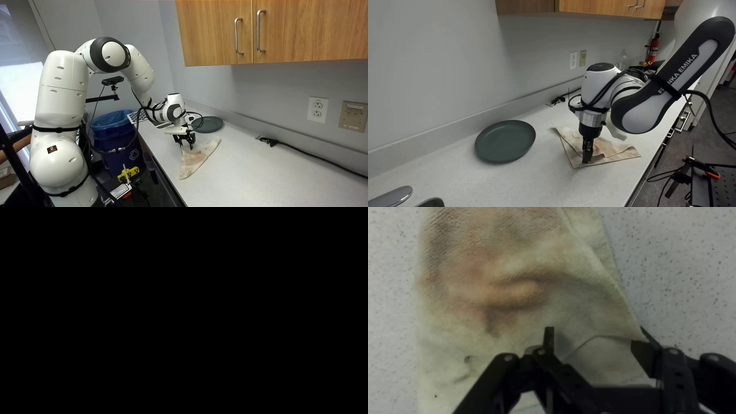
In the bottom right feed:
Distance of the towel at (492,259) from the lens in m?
About 0.169 m.

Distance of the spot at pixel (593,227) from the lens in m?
About 0.154 m.

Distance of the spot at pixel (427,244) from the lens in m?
About 0.166 m.

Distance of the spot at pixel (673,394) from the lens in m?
About 0.081 m.

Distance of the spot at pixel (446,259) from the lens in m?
About 0.171 m.

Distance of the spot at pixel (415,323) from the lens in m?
About 0.193 m.

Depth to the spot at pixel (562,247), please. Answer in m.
The spot at pixel (562,247) sits about 0.157 m away.

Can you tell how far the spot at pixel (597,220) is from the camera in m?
It's 0.152 m away.

